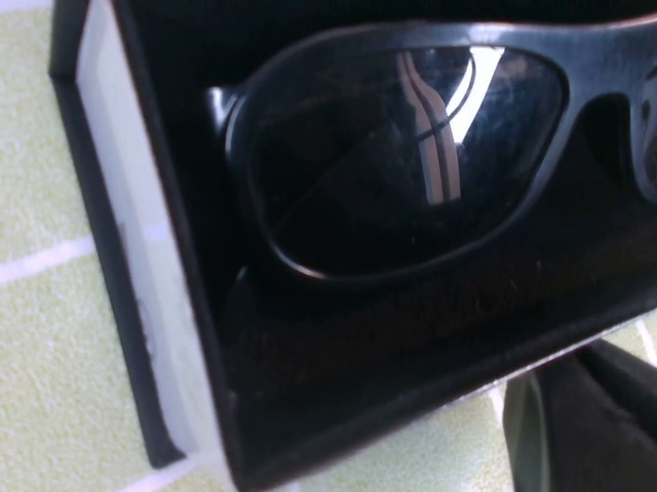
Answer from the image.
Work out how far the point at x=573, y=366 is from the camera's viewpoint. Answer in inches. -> 3.8 in
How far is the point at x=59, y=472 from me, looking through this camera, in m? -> 0.103 m
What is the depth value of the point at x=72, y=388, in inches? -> 4.2 in
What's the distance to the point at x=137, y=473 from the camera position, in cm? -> 10.8 cm
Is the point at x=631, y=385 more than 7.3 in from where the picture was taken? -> no
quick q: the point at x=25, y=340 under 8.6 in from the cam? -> yes
